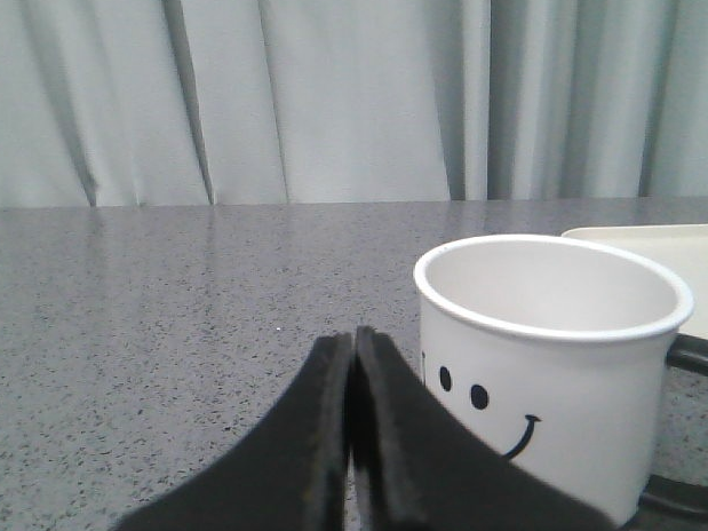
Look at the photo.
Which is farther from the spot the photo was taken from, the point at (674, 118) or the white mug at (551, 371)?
The point at (674, 118)
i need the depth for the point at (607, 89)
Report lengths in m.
0.622 m
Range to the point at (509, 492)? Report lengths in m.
0.064 m
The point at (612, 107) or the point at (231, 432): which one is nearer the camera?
The point at (231, 432)
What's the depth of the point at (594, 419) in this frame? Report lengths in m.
0.171 m
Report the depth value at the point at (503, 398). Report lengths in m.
0.178 m
